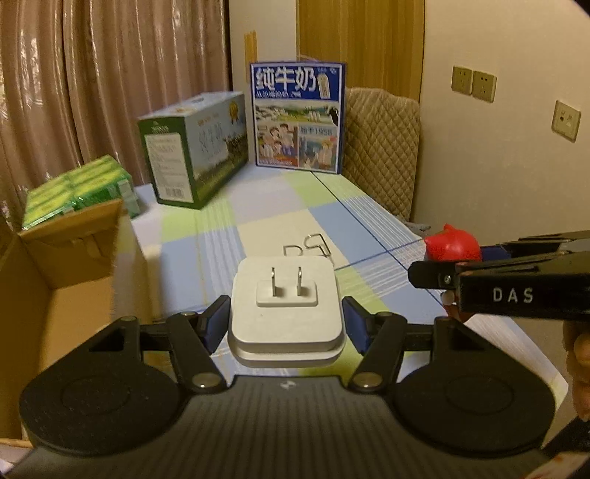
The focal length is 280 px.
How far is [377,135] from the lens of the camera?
0.802 m

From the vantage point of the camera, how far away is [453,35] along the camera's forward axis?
0.616 metres

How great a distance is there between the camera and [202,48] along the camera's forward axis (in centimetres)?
118.8

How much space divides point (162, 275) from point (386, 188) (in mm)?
772

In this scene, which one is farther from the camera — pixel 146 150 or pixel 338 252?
pixel 146 150

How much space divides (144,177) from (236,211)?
1.138m

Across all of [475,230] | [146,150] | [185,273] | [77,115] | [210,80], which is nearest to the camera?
[185,273]

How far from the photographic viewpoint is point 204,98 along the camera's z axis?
0.589 meters

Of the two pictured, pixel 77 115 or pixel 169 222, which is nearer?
pixel 169 222

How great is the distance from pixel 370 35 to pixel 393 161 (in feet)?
1.423

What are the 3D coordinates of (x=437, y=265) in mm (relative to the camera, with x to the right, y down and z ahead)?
(96, 21, 159)

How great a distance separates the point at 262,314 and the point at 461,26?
102.3cm

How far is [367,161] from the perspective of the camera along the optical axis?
830mm

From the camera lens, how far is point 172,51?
1085 millimetres

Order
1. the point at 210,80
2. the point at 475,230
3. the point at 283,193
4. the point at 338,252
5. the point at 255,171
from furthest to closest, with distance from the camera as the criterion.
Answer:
the point at 210,80, the point at 475,230, the point at 255,171, the point at 283,193, the point at 338,252

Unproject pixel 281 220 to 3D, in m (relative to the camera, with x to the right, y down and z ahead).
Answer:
(-0.014, -0.024, 0.526)

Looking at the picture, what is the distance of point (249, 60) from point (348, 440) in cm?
115.7

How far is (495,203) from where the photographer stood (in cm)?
70.2

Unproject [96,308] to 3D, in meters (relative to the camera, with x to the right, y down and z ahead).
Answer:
(-0.296, 0.117, 0.337)

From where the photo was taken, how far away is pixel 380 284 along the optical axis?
15.36 inches

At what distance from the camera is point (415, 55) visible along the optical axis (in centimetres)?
75.5

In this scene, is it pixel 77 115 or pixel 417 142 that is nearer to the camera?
pixel 417 142

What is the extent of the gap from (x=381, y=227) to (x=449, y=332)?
0.445 meters
